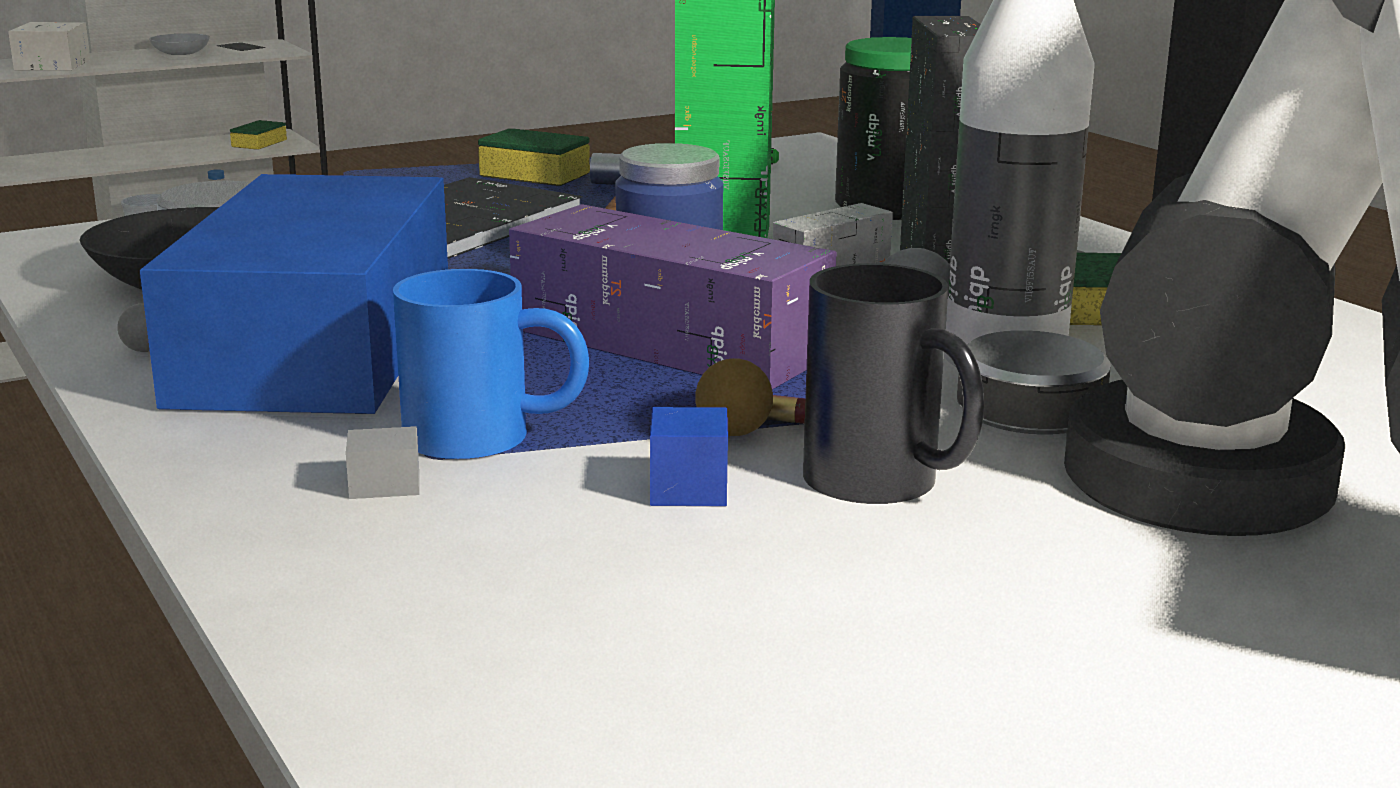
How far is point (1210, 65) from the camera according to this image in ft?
8.109

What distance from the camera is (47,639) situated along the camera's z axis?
2.004m

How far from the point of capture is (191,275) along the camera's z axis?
88.6cm

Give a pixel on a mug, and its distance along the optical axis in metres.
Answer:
[472, 361], 0.837 metres

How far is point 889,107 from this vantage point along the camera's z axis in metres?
1.285

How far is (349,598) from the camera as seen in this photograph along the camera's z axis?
2.341ft

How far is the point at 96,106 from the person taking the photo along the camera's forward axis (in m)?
3.062

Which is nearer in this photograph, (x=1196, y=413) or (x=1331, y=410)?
(x=1196, y=413)

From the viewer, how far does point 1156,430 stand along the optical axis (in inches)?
31.61

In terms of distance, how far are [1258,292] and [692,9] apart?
0.554 meters

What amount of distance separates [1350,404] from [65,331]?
80.4 cm

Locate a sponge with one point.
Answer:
(534, 156)

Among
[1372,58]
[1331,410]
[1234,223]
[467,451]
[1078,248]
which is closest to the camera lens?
[1372,58]

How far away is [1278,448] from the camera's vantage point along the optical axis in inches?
31.15

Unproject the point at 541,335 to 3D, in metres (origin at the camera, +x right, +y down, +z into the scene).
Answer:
(-0.103, -0.038, 1.039)

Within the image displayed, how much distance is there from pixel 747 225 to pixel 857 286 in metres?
0.397

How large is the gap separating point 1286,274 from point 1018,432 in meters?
0.204

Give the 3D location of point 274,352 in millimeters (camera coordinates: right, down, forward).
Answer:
(-239, -23, 901)

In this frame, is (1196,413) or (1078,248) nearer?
(1196,413)
